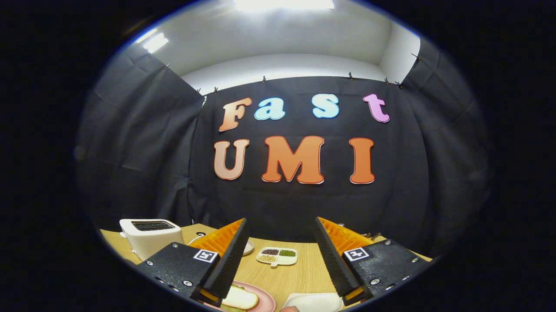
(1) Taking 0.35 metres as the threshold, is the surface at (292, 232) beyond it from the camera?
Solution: Yep
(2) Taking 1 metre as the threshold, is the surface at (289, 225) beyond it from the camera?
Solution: Nope
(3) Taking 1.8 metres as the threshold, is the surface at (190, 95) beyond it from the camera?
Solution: Nope
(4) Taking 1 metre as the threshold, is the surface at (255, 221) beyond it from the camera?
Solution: Nope
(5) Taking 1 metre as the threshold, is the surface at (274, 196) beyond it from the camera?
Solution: Nope
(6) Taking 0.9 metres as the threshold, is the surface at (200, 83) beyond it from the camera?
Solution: Yep
